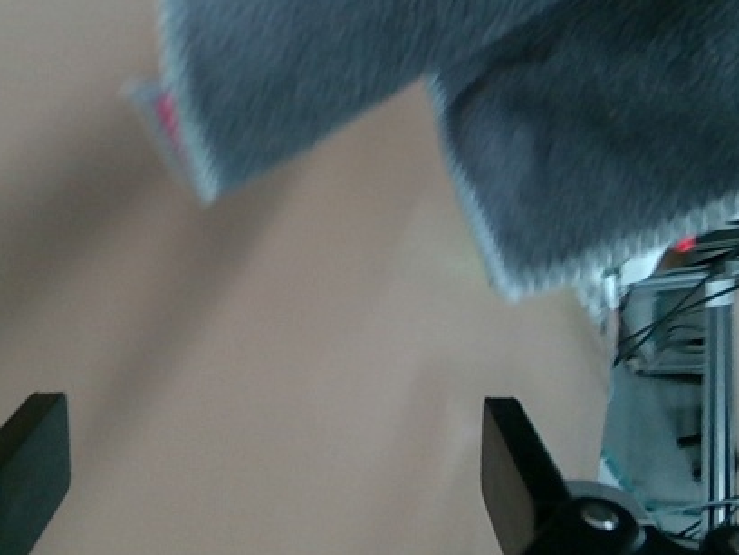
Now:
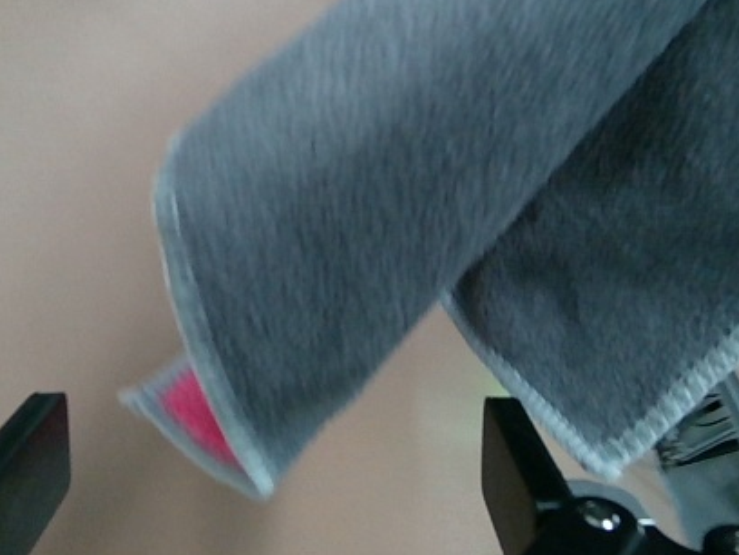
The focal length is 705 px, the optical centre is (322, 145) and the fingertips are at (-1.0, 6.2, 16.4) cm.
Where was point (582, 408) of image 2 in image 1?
[514, 240]
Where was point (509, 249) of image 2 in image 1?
[509, 82]
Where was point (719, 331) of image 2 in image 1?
[663, 215]
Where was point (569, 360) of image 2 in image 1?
[522, 196]
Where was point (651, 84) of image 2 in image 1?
out of view
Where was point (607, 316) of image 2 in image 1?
[572, 169]
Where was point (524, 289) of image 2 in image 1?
[508, 122]
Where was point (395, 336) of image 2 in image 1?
[350, 101]
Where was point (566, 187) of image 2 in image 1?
[584, 39]
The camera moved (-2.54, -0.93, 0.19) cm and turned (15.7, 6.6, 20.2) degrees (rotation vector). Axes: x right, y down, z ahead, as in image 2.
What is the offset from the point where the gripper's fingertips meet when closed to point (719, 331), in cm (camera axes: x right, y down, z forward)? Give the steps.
In image 1: (663, 215)
Lens distortion: small
Corrected for the turn = (663, 215) rotated by (-15.7, -6.6, -20.2) degrees = (617, 297)
Shift in x = 617 - 719 = -102 px
Pixels from centre = 617 - 322 = 295 px
Depth = (focal length * move right - pixels from centre * move ahead) / shift = (705 * (-2.54) - 295 * 0.19) / (-102) = (-1790.7 - 56.05) / (-102) = -1846.75 / (-102) = 18.1 cm
Right of the camera = (x - centre x) * depth / focal length = (719 - 322) * 18.1 / 705 = 10.2 cm
Down from the camera = (y - centre y) * depth / focal length = (331 - 145) * 18.1 / 705 = 4.8 cm
Offset = (right, down, depth) - fingertips = (10.2, 4.8, 18.1) - (-1.0, 6.2, 16.4) = (11.2, -1.4, 1.7) cm
Would closing now pinch that exact spot? no
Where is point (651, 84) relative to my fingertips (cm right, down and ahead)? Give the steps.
In image 1: out of view, so can't triangulate
Depth by eye: about 17.4 cm
Right of the camera = (x - centre x) * depth / focal length = (651 - 322) * 17.4 / 705 = 8.1 cm
Down from the camera = (y - centre y) * depth / focal length = (84 - 145) * 17.4 / 705 = -1.5 cm
Offset = (right, down, depth) - fingertips = (8.1, -1.5, 17.4) - (-1.0, 6.2, 16.4) = (9.1, -7.7, 1.0) cm
Would closing now pinch that exact spot? no
